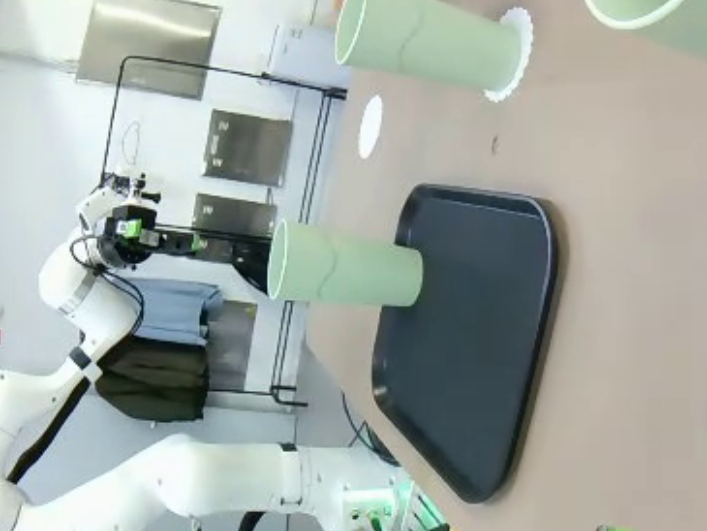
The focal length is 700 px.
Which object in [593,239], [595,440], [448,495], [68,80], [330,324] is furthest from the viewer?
[68,80]

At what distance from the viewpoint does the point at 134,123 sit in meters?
4.100

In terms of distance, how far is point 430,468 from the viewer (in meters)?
0.675

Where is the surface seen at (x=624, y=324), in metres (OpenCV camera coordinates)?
(0.178, 0.036, 0.437)

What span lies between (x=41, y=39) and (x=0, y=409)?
140.13 inches

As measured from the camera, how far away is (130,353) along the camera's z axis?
13.249 feet

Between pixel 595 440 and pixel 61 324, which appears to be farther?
pixel 61 324

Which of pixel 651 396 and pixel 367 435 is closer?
pixel 651 396

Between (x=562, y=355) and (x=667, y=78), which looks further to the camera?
(x=562, y=355)

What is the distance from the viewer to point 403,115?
91.3 cm

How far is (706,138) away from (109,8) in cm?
423.9

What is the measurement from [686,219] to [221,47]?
4.146m

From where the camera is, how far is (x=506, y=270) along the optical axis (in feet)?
1.945

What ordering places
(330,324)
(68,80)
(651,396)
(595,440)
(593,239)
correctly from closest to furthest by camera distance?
(651,396)
(595,440)
(593,239)
(330,324)
(68,80)

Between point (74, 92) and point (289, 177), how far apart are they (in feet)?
4.761

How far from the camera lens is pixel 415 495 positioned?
1015mm

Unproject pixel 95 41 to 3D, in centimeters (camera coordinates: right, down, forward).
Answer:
(-156.0, -139.2, 396.5)

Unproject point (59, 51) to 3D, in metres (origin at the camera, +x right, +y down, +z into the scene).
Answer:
(-1.777, -1.336, 3.904)

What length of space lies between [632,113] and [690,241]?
0.382ft

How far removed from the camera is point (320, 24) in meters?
4.335

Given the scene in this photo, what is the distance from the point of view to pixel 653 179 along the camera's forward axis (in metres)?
0.431

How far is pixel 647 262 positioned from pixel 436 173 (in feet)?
1.253

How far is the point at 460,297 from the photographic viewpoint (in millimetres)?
671
